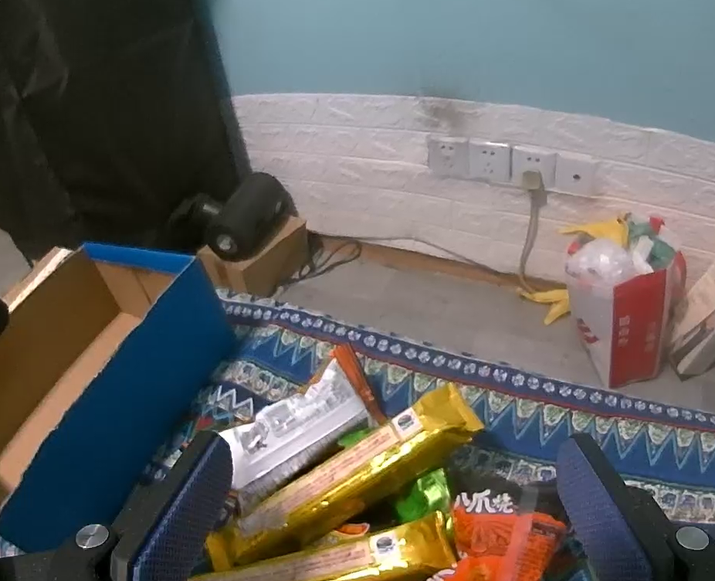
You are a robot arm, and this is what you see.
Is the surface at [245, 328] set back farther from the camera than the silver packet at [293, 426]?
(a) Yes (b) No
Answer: a
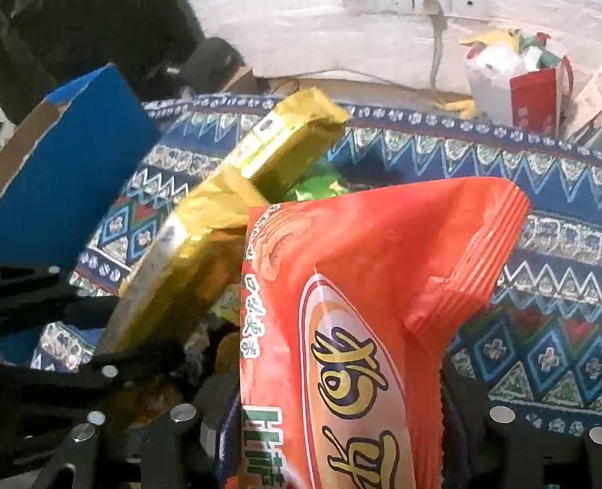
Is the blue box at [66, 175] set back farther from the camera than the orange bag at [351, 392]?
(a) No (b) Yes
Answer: b
